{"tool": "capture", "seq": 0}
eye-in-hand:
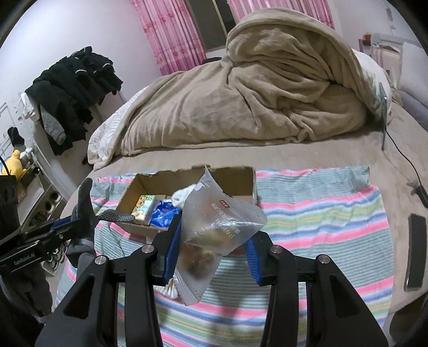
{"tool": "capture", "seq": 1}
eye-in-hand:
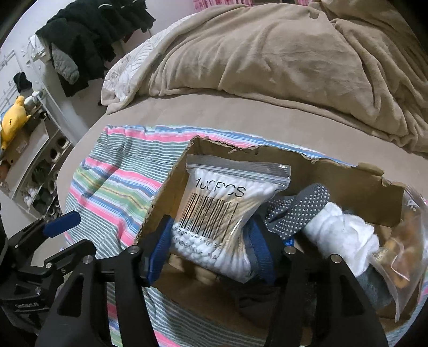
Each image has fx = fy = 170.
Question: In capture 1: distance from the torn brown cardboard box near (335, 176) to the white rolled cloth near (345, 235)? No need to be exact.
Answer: around 5 cm

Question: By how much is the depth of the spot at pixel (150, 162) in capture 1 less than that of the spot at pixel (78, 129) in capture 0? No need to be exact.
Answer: 74 cm

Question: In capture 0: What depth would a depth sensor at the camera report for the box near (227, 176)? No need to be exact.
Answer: around 28 cm

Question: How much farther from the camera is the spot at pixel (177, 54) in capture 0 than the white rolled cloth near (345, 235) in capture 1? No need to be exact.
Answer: 218 cm

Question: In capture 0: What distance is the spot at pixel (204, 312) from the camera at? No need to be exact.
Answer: around 18 cm

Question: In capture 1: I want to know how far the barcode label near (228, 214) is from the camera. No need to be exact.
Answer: around 10 cm

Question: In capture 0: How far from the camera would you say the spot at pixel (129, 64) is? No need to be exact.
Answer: around 190 cm

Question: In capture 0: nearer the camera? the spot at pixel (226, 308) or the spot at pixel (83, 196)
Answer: the spot at pixel (83, 196)

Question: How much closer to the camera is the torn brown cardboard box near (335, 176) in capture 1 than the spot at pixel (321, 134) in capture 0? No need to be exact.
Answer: 28 cm

